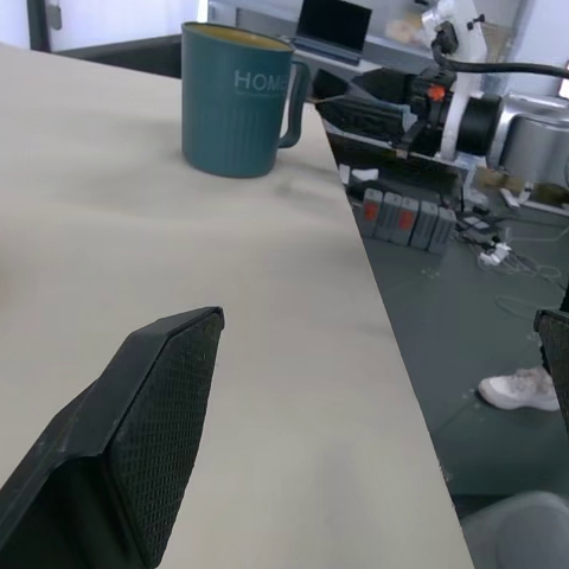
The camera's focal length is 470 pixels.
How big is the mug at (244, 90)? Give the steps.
True size ≈ 12.5 cm
Edge pixels: (241, 177), (247, 31)
Size in the image = √((247 − 241)² + (177 − 31)²) = 146 px
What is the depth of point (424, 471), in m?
0.187
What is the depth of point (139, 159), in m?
0.376
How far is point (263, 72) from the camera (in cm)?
34.4
